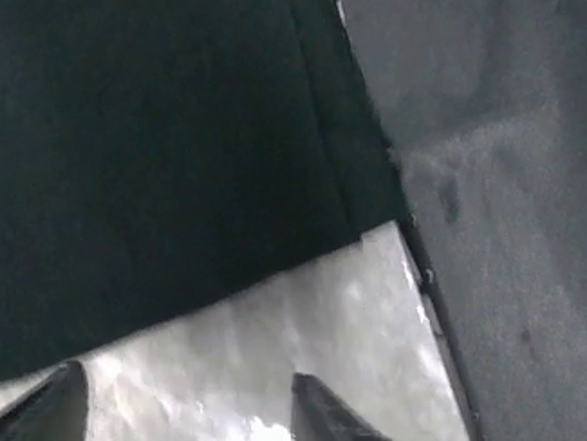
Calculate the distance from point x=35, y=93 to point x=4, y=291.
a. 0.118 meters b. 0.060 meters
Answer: b. 0.060 meters
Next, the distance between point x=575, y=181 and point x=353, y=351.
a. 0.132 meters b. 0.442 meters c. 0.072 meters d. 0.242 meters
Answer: c. 0.072 meters
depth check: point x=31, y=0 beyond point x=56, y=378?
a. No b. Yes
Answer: b. Yes
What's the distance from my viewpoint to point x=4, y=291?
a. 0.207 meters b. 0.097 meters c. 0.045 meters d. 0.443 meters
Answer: a. 0.207 meters
